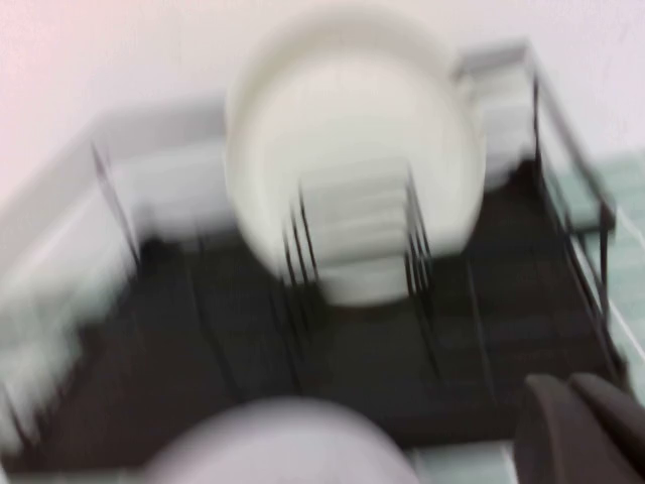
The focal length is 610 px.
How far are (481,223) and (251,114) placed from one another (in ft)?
0.68

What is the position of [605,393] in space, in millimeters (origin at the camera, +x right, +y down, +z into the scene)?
(49, 24, 103)

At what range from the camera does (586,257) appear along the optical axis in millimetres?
440

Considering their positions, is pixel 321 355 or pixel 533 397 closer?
pixel 533 397

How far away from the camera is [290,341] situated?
453 millimetres

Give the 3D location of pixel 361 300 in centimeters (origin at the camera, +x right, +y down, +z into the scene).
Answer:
(3.6, 4.0, 46.8)

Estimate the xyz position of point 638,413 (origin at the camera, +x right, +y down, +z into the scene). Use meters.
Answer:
(0.051, 0.026, 0.096)

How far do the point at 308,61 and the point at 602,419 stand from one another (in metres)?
0.41

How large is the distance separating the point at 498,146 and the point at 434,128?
15.3cm

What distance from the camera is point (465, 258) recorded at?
475mm

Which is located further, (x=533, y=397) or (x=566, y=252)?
(x=566, y=252)

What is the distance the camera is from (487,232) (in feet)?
1.62

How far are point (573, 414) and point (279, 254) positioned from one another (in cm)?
41.6

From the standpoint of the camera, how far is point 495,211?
1.694ft

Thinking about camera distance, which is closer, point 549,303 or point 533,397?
point 533,397

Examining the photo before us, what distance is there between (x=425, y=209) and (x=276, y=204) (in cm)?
12.2

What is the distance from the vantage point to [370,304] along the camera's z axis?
463 millimetres

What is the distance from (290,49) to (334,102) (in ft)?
0.17

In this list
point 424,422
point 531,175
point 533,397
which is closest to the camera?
point 533,397

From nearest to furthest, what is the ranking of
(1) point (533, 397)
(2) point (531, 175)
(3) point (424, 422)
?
(1) point (533, 397)
(3) point (424, 422)
(2) point (531, 175)

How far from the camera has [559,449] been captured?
0.09m

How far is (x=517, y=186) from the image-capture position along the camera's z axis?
21.14 inches

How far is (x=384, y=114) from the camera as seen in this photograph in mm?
472
